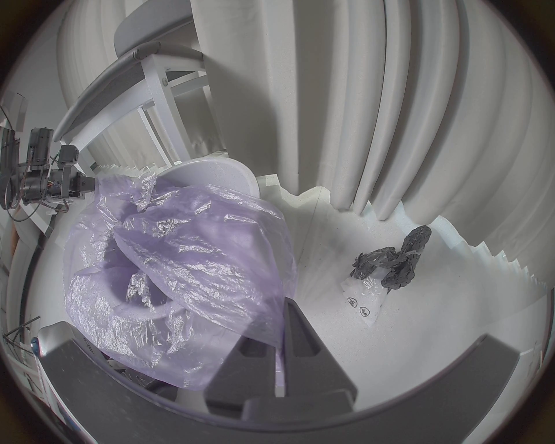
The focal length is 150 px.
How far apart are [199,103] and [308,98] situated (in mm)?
517

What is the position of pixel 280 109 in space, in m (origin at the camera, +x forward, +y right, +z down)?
(0.291, 0.008, -0.259)

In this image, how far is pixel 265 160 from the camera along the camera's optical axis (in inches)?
18.90

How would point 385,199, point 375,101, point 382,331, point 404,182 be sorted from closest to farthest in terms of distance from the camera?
point 375,101
point 382,331
point 404,182
point 385,199

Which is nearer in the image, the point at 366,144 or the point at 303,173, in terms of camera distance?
the point at 366,144

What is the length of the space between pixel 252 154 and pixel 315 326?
500mm

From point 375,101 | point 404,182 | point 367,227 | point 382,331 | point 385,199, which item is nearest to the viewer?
point 375,101

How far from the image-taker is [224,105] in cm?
32.5

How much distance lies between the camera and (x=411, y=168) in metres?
0.241

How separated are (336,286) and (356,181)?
0.248m

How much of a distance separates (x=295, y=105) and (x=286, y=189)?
24.3cm

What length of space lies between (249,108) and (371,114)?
0.989 ft

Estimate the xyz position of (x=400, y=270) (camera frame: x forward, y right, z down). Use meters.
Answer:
(0.175, 0.181, 0.070)

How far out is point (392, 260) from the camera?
20.2 centimetres

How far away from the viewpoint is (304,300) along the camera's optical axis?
29.5 centimetres

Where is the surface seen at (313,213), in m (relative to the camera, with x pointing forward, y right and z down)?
(0.434, 0.107, -0.029)

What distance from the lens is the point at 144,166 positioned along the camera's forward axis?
29.09 inches

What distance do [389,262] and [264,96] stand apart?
1.525 feet

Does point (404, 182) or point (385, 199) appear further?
point (385, 199)

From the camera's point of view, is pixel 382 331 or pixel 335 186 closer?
pixel 382 331

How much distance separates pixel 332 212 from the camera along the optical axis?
43.2 centimetres

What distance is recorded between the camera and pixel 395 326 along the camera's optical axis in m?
0.229

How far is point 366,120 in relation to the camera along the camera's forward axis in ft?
0.706
